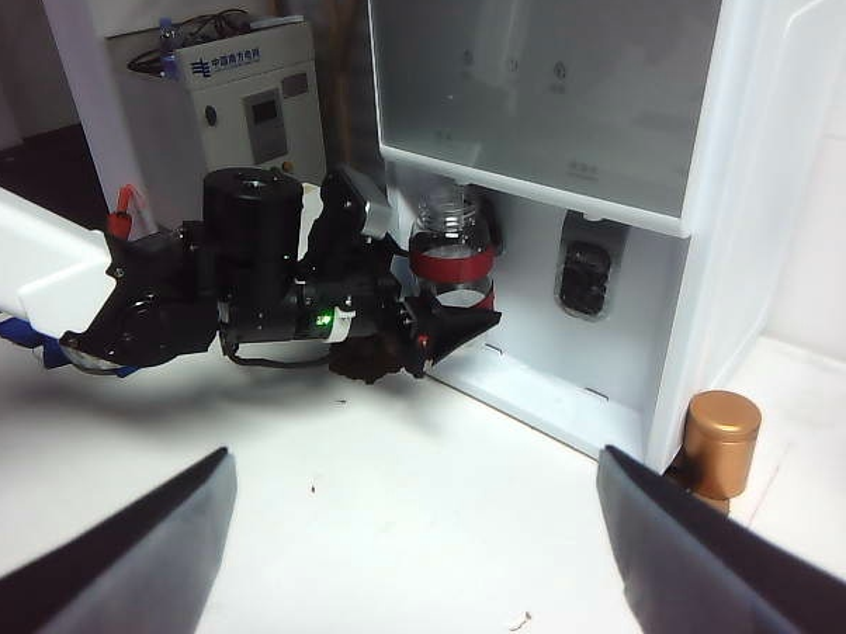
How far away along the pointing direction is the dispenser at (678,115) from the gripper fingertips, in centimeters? Around 27 cm
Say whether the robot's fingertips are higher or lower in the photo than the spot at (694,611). Higher
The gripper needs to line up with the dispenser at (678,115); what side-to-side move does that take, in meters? Right 0.14 m
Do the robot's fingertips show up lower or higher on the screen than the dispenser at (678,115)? Lower
